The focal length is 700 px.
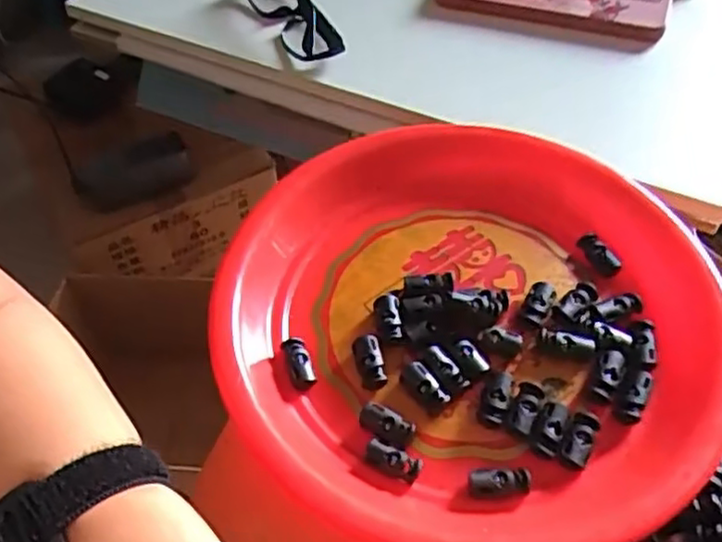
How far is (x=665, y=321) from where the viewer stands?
378mm

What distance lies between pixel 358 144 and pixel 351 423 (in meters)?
0.180

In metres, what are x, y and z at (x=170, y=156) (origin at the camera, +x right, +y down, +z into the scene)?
(-0.238, -0.143, 0.865)

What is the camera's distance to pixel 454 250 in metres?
0.414

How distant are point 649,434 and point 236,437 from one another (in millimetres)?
196

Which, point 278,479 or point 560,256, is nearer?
point 278,479

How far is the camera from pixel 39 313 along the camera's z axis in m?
0.307

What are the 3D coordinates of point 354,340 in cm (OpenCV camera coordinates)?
(-0.3, 3.7, 36.9)

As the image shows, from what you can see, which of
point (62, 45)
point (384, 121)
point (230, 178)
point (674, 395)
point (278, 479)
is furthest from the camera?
point (62, 45)

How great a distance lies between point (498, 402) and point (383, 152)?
173mm

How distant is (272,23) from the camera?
0.526m

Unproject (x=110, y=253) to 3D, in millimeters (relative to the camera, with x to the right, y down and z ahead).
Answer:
(-308, -21, 846)

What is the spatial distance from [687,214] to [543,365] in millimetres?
143

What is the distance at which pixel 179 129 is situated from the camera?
34.01 inches

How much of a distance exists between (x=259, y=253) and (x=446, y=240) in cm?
11.3

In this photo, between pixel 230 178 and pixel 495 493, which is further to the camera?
pixel 230 178

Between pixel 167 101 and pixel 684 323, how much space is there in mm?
480

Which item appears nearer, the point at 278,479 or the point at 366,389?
the point at 278,479

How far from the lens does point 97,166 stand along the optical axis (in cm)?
96.3

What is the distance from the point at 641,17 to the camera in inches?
20.54

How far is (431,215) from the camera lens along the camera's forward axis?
43.4cm

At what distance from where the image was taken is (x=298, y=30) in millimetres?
509

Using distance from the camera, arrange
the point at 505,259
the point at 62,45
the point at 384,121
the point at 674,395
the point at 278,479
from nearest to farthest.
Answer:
1. the point at 278,479
2. the point at 674,395
3. the point at 505,259
4. the point at 384,121
5. the point at 62,45
